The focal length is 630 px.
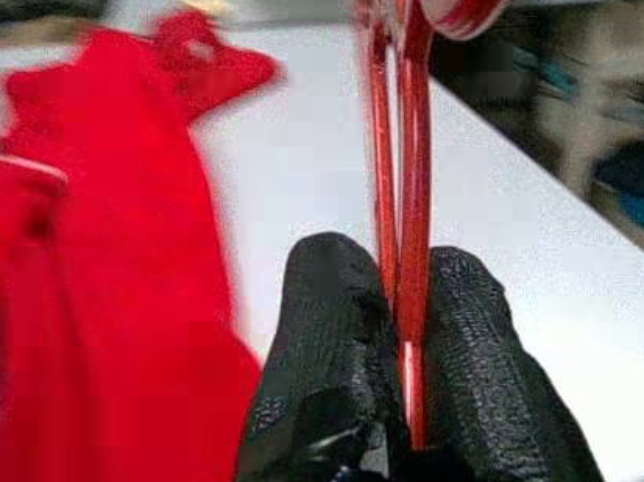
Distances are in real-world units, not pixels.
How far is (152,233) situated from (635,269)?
0.253 metres

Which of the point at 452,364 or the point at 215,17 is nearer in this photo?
the point at 452,364

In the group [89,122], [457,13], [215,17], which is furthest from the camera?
[215,17]

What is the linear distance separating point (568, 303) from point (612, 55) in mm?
805

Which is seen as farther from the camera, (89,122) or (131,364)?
(89,122)

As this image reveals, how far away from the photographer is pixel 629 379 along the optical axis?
26.2cm

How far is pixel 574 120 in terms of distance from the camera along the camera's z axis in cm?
102.7

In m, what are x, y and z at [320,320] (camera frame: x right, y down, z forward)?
(0.000, 0.009, 0.070)

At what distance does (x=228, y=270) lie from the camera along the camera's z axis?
1.113ft

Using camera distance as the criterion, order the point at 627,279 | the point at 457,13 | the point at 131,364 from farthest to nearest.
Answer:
the point at 627,279 > the point at 131,364 > the point at 457,13

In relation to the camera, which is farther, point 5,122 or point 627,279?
point 5,122

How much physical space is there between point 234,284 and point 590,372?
175 mm

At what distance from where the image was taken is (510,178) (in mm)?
421

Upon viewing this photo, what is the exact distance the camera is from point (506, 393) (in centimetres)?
6.2

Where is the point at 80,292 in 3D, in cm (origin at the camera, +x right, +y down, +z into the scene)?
(-9.4, 2.0, 24.7)

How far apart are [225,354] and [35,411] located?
0.067m

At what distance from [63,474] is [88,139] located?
0.939ft

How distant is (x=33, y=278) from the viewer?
24.9 centimetres

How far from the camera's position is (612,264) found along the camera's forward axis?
1.086ft

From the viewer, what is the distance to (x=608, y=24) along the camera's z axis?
36.79 inches

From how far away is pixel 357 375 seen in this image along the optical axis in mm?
62

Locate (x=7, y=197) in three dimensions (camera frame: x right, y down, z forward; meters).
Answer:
(-0.149, -0.021, 0.298)

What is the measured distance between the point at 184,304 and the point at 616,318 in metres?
0.198
